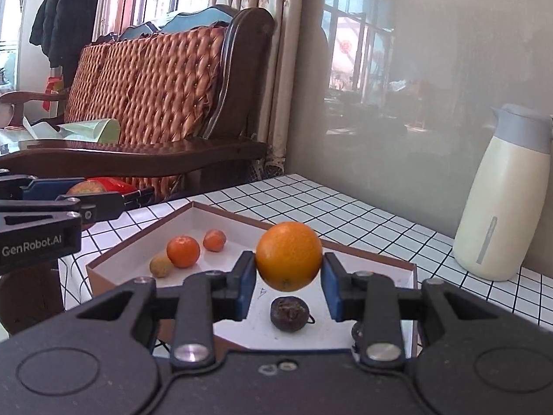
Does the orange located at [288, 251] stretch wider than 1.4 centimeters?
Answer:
Yes.
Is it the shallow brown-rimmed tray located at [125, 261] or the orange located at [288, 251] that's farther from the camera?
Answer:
The more distant is the shallow brown-rimmed tray.
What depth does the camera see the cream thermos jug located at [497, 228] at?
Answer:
It's roughly 41.1 centimeters from the lens.
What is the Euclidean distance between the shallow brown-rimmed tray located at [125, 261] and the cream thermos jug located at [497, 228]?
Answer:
Straight line: 50.8 centimeters.
